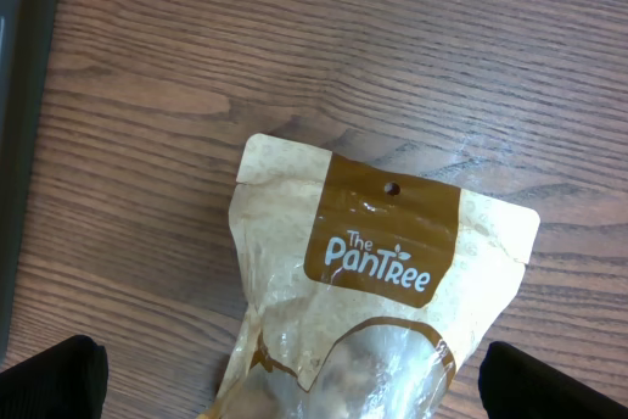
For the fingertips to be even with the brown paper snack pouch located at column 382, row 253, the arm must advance 88 mm.
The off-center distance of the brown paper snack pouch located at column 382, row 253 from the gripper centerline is 44 mm right.
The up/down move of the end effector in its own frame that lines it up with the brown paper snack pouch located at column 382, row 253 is 23 mm down.
